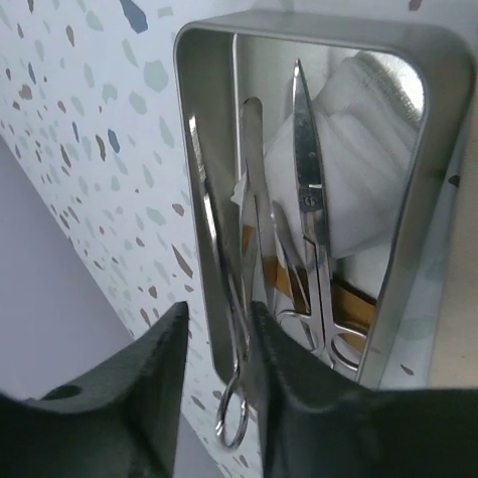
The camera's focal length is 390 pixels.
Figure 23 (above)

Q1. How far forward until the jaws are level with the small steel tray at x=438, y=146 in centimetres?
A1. About 0.6 cm.

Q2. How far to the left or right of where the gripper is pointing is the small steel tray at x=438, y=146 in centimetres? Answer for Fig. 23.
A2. Right: 6.0 cm.

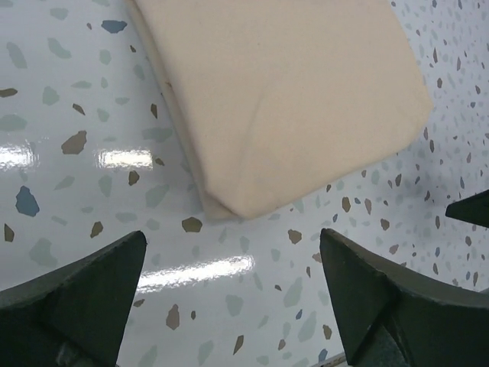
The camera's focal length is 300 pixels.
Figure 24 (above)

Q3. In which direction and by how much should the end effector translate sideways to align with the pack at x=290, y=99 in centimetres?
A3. Right: 4.5 cm.

